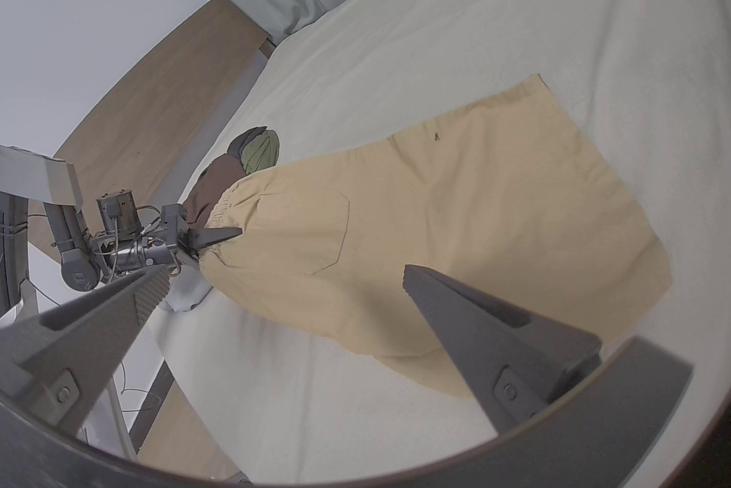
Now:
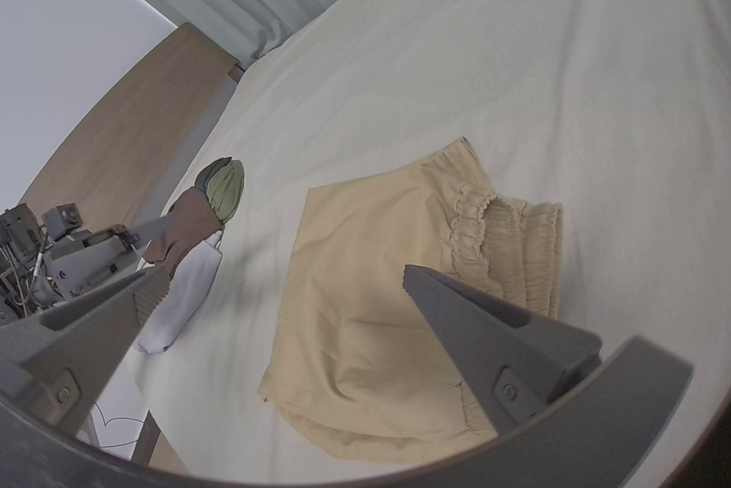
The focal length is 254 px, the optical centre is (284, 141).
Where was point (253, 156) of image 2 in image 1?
[289, 126]
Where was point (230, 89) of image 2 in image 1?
[261, 63]
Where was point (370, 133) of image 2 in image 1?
[412, 108]
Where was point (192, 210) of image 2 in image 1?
[225, 175]
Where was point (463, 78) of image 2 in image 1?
[505, 63]
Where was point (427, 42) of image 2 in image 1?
[470, 27]
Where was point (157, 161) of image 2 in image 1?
[187, 129]
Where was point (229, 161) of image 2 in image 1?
[264, 130]
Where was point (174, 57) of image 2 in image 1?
[207, 28]
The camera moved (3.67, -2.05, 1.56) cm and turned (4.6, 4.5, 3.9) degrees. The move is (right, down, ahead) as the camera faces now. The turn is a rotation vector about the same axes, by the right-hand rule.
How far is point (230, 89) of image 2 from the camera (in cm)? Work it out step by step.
In image 1: (261, 63)
Lens distortion: small
Without the rotation = (261, 63) rotated by (-4.6, -4.5, -3.9) degrees = (237, 86)
Disparity in x = 237 - 230 = 7 px, too small to triangulate
Estimated depth ≈ 140.7 cm
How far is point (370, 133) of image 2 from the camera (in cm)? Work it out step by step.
In image 1: (412, 108)
Lens distortion: too large to triangulate
Estimated depth ≈ 36.3 cm
